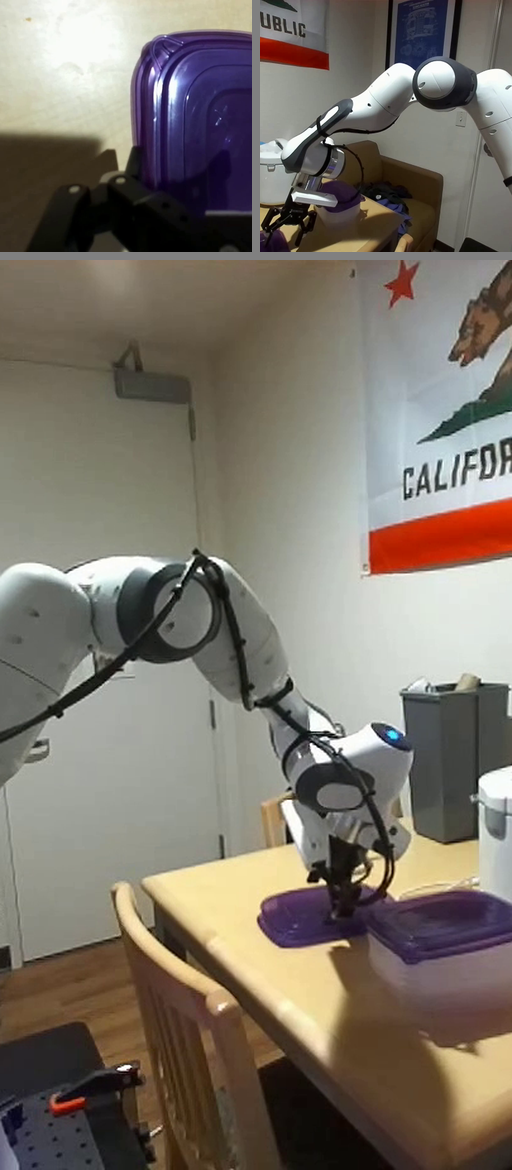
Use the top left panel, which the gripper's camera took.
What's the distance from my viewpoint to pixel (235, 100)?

0.198 m

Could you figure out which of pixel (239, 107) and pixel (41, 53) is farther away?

Pixel (239, 107)

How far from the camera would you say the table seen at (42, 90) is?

0.176 m

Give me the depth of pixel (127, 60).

0.192 m

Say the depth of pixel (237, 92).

0.197 m

